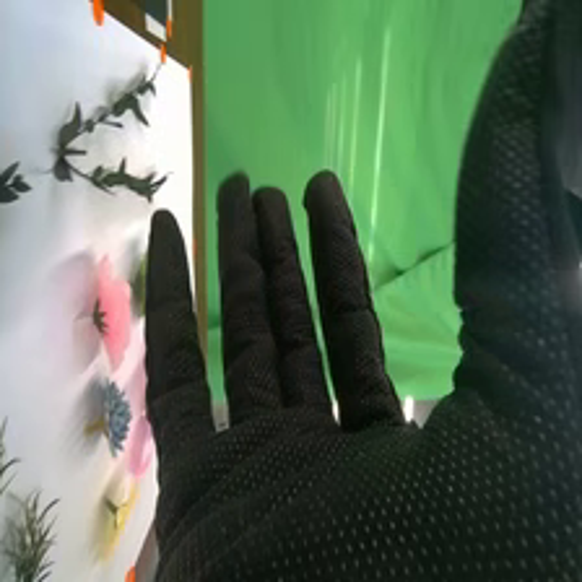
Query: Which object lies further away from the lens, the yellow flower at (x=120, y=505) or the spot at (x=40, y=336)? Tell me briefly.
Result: Looks like the yellow flower at (x=120, y=505).
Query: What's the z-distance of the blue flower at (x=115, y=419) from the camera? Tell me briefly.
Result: Somewhere near 23.5 centimeters.
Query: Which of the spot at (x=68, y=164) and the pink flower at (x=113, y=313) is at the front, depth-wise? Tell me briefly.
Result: The spot at (x=68, y=164) is in front.
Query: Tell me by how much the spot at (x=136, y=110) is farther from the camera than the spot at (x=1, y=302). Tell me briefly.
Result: My estimate is 11.4 centimeters.
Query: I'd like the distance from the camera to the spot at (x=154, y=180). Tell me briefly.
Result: About 30.8 centimeters from the camera.
